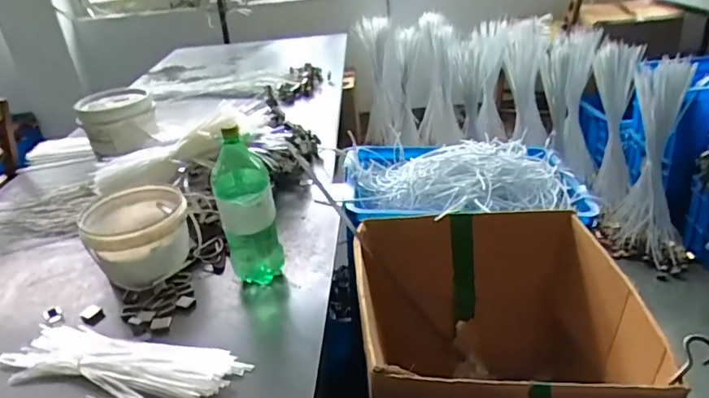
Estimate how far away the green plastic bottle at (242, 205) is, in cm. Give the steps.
Opposite edges: (228, 127), (262, 285)
True size ≈ 30.7 cm
Size in pixels = sqrt((262 - 228)^2 + (285 - 127)^2) = 162 px
Focal length ≈ 540 px
Depth = focal length * true size / size in pixels = 540 * 30.7 / 162 = 102.3 cm
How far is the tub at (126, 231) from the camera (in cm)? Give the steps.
Opposite edges: (78, 236), (189, 236)
True size ≈ 23.4 cm
Size in pixels = 189 - 78 = 111 px
Depth = focal length * true size / size in pixels = 540 * 23.4 / 111 = 113.8 cm
